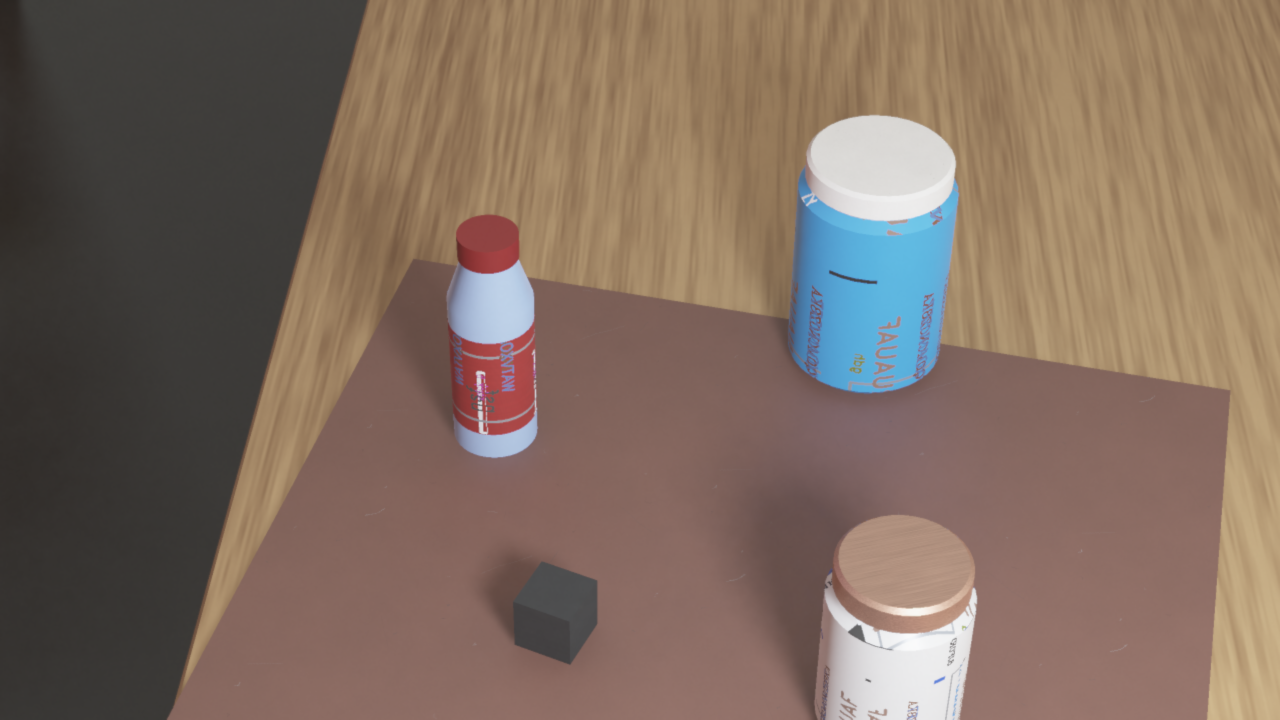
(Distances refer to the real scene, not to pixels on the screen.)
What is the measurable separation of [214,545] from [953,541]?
3.643ft

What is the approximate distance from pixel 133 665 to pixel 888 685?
103.4cm

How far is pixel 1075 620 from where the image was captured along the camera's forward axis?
1053 millimetres

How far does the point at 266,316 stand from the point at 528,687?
4.001ft

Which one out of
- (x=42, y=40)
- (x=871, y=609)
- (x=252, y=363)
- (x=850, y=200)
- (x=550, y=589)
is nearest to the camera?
(x=871, y=609)

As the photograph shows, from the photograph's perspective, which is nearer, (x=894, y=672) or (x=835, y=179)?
(x=894, y=672)

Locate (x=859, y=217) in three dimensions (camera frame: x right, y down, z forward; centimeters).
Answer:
(10.7, -7.0, 110.2)

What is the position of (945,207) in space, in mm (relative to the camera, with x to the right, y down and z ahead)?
(151, -76, 1116)

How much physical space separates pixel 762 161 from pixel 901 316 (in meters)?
0.230

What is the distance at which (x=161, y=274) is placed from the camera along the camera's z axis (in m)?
2.231

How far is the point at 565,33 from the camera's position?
4.742ft

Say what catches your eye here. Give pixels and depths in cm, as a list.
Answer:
- block [555,612]: 101.4 cm
- bottle [492,340]: 108.6 cm

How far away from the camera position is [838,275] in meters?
1.125

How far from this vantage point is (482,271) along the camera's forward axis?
106.7 cm

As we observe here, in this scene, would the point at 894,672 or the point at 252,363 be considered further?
the point at 252,363

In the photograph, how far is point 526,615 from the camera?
1021mm

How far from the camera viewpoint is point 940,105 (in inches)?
54.55

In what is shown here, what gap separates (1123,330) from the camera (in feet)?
4.001
